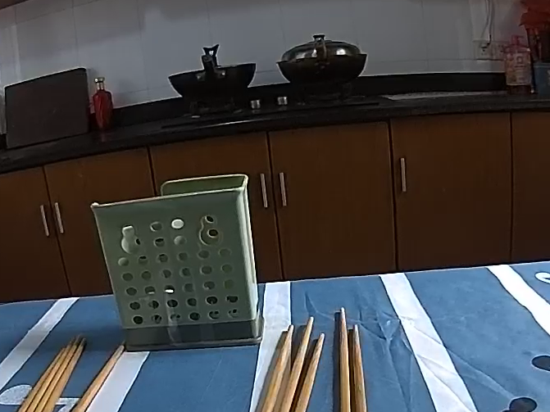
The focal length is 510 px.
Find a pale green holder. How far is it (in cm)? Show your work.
Location: (178, 254)
Edge pixels: (109, 271), (253, 257)
Span in the image = √((253 - 109)² + (271 - 257)²) = 145 px
Actual span ≈ 12.8 cm
Depth = focal length · actual span / span in the image = 510 · 12.8 / 145 = 45.0 cm
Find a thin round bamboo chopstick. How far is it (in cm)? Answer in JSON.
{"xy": [310, 372], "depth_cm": 38.8}
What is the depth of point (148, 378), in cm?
41.3
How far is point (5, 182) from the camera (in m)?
1.553
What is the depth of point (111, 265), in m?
0.429
